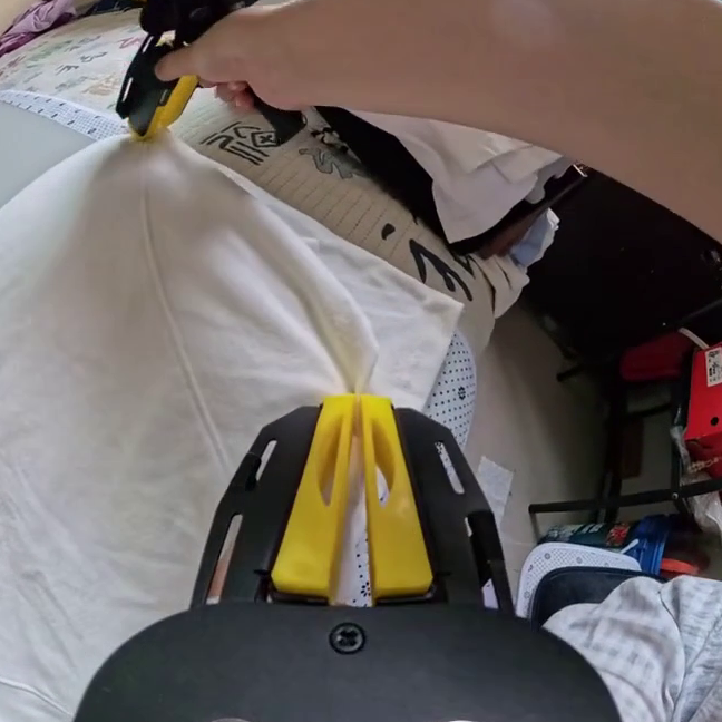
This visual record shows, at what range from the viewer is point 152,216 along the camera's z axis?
7.33 inches

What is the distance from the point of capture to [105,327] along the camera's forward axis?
15.2cm

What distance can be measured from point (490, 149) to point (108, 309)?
0.309 metres

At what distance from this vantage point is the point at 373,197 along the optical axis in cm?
32.4

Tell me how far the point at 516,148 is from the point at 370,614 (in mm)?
309

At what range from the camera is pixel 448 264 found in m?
0.321

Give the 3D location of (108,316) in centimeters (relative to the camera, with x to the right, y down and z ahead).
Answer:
(-15.4, -3.1, 15.4)

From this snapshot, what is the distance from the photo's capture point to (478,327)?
307 mm

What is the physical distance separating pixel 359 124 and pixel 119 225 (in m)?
0.252

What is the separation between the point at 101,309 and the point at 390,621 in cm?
21.5

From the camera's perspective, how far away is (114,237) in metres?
0.170

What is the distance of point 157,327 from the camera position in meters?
0.164

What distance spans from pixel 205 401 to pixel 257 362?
0.038 meters

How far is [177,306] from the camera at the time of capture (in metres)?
0.172

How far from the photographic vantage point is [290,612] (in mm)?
44

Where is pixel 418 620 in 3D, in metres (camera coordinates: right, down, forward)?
(0.011, 0.046, 0.044)

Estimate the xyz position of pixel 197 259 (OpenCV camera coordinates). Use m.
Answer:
(-0.108, -0.070, 0.187)

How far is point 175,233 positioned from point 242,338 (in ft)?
0.317
